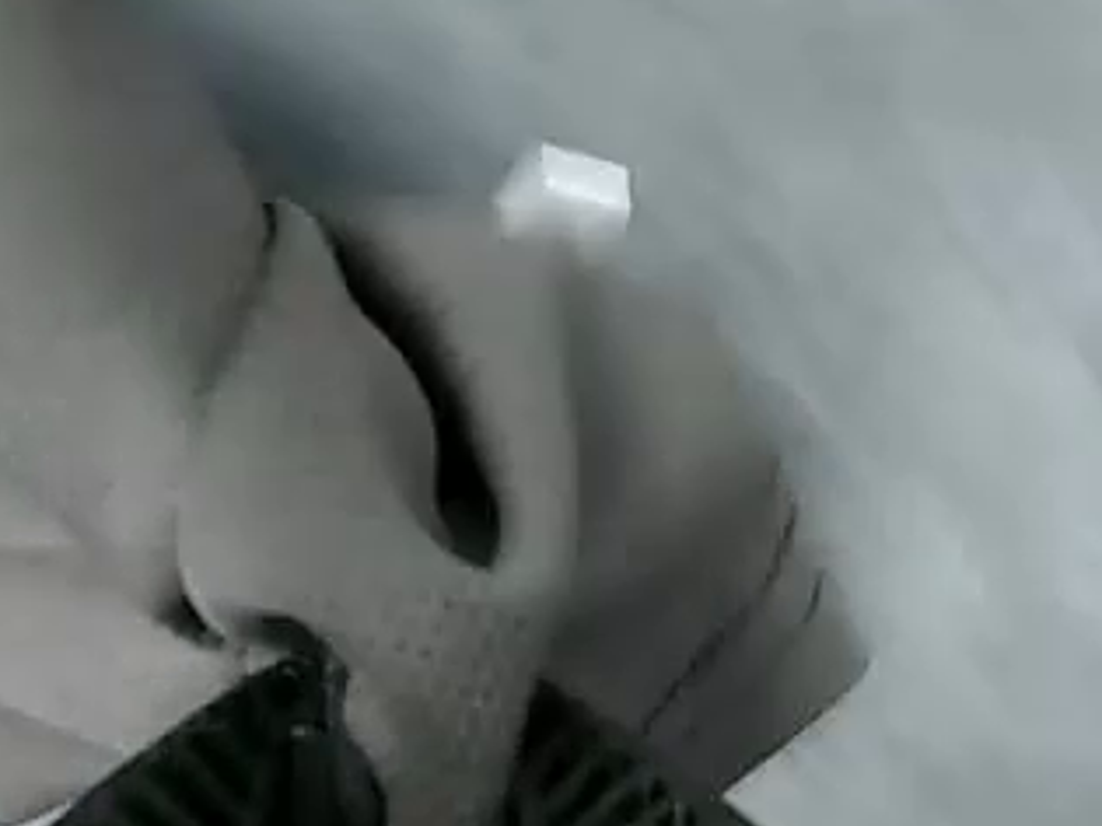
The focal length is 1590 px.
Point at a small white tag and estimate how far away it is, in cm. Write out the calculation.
Position in the image: (564, 194)
Edge pixels: (504, 184), (630, 216)
Apparent size = sqrt((630 - 504)^2 + (216 - 184)^2) = 130 px
Real size ≈ 1.9 cm
Distance = focal length * real size / apparent size = 1590 * 1.9 / 130 = 23.2 cm
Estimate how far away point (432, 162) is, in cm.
23.7
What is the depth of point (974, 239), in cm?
23.5
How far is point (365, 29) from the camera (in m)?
0.23
